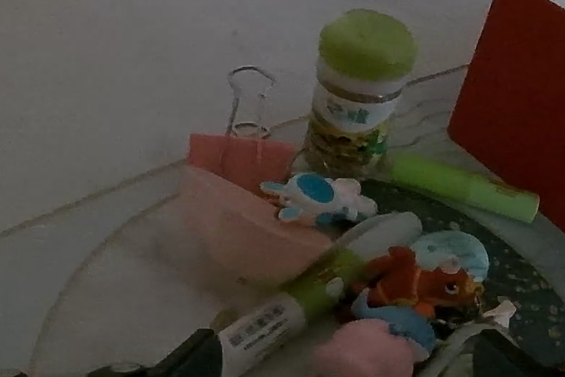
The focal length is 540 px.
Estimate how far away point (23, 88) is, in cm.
29.1
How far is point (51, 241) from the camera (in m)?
0.225
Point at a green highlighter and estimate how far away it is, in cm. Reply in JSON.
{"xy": [431, 176], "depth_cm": 28.2}
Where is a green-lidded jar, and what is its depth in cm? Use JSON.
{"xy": [367, 55], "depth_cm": 23.0}
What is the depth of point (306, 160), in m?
0.287
